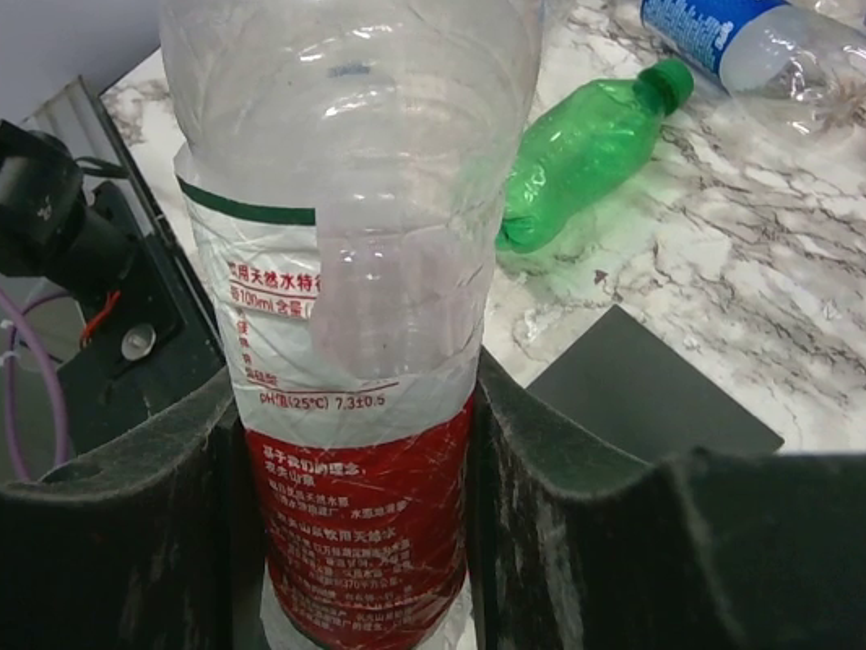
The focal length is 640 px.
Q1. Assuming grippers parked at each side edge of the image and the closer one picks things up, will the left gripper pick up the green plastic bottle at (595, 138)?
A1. No

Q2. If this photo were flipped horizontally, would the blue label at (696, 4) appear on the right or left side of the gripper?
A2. Left

